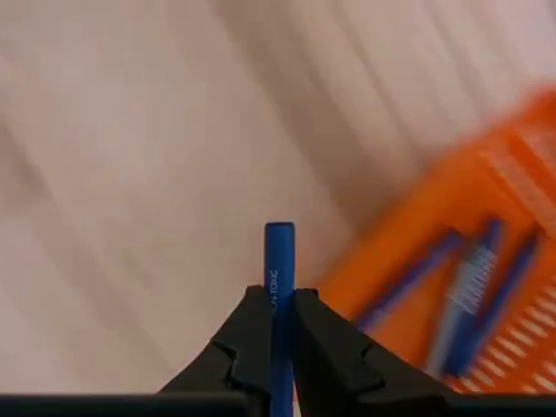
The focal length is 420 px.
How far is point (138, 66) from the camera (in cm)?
19.1
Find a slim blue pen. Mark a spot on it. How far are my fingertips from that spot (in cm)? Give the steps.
Where the fingertips would meet: pixel (284, 306), depth ≈ 10.9 cm
Slim blue pen: pixel (466, 352), depth ≈ 21.4 cm
Forward = object depth − fingertip depth = 21.4 − 10.9 = 10.5 cm
Right of the fingertips ≈ 10.4 cm
Down from the fingertips ≈ 4.2 cm
Straight-line distance = √(forward² + right² + down²) = √(10.5² + 10.4² + 4.2²) = 15.4 cm
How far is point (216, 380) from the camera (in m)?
0.06
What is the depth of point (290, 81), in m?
0.20
